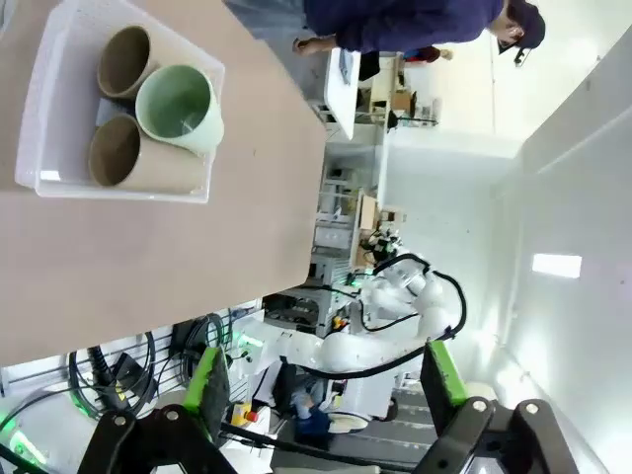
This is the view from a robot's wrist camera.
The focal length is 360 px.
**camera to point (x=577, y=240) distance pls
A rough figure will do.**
About 2.2 metres.

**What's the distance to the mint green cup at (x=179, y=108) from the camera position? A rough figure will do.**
It's roughly 0.4 metres from the lens.

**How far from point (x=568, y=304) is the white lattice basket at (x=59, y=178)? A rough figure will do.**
Approximately 3.0 metres.

